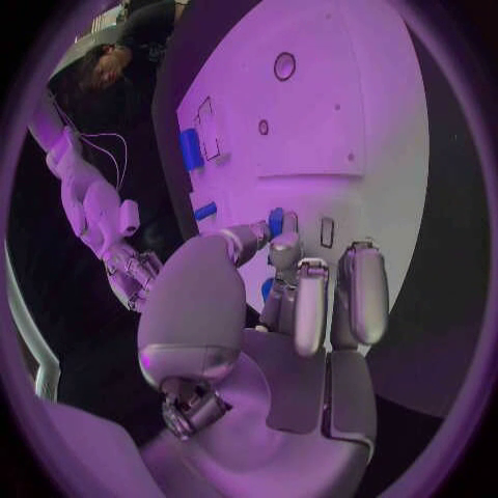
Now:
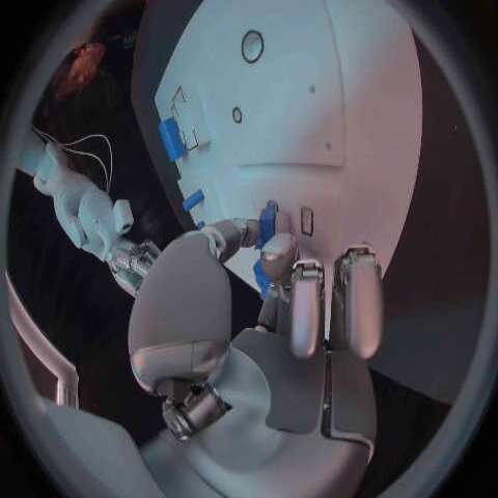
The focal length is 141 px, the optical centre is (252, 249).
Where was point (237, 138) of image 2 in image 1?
[261, 149]
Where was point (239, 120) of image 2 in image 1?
[265, 132]
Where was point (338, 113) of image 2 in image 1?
[359, 129]
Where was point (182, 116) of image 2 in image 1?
[205, 126]
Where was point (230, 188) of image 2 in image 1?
[247, 200]
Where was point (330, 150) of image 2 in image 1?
[353, 162]
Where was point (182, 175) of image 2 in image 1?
[195, 188]
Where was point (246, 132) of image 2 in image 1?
[271, 144]
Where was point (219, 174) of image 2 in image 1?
[236, 186]
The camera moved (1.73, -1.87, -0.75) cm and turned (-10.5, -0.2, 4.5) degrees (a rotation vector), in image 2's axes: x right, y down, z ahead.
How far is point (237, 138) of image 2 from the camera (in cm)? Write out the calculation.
In image 1: (261, 149)
Lens distortion: too large to triangulate
Depth by eye ≈ 12.5 cm
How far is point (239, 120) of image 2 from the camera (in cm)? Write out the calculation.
In image 1: (265, 132)
Lens distortion: too large to triangulate
Depth by eye ≈ 11.1 cm
